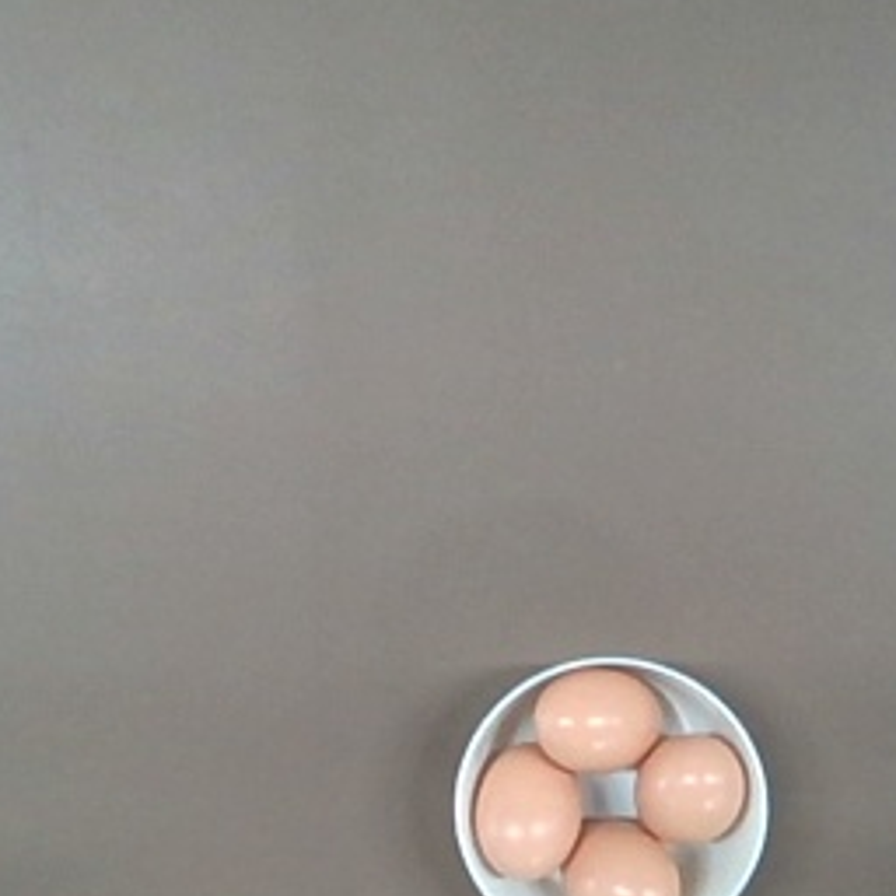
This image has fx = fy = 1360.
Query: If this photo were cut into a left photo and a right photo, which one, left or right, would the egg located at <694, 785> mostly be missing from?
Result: left
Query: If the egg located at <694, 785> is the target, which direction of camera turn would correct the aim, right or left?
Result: right
